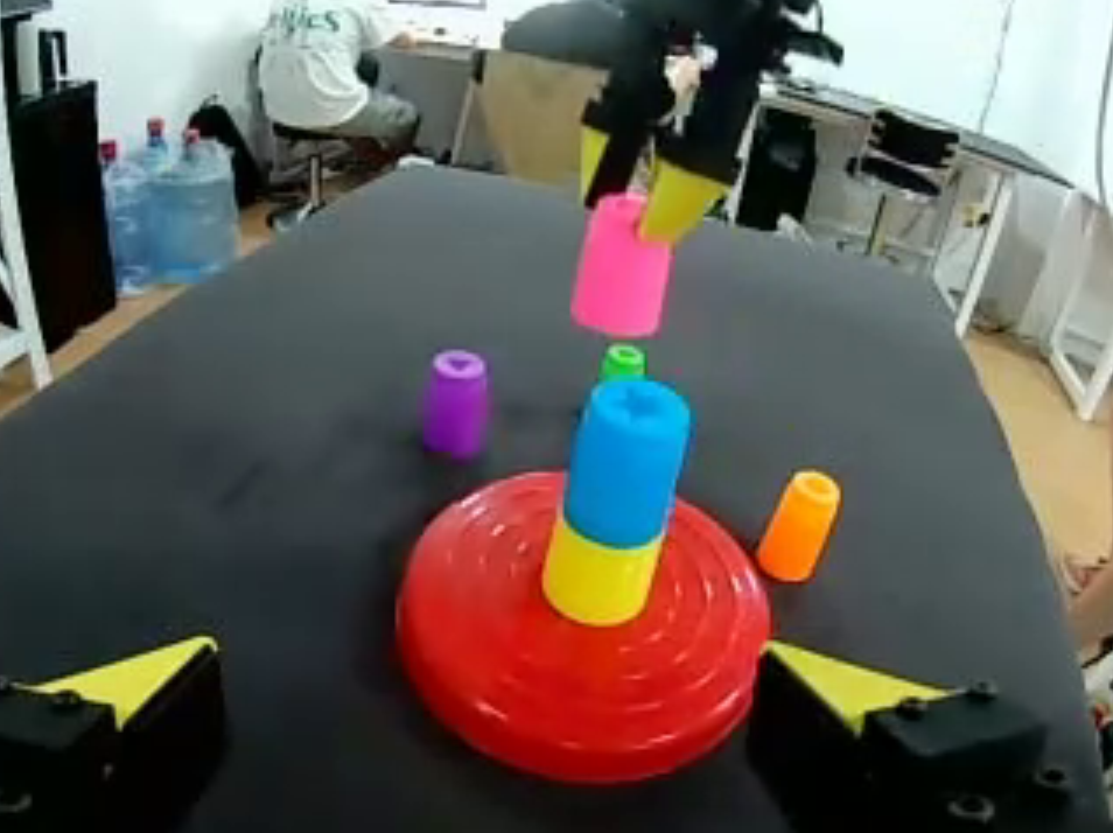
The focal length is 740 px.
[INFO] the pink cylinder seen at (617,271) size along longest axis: 6.0 centimetres
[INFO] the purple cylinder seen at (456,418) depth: 41.8 centimetres
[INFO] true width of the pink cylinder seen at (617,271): 3.6 centimetres
